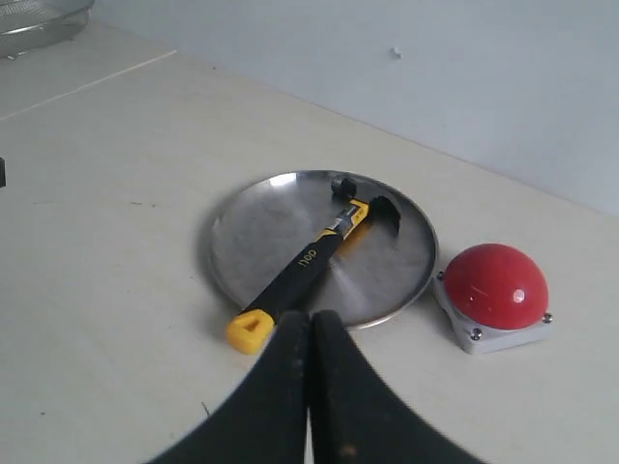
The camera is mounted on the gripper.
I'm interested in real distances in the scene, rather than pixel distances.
The estimated distance from pixel (229, 166) to pixel (301, 147) is 113 mm.
The front-to-back separation from pixel (612, 227) back to pixel (301, 147) is 132 mm.
The camera depth at pixel (229, 166) is 678 mm.
The nearer to the camera, of pixel (476, 51) and pixel (183, 109), is pixel (476, 51).
The camera sees pixel (378, 78) at a depth of 709 mm.
In this image, the depth of pixel (292, 210) is roughly 603 mm.
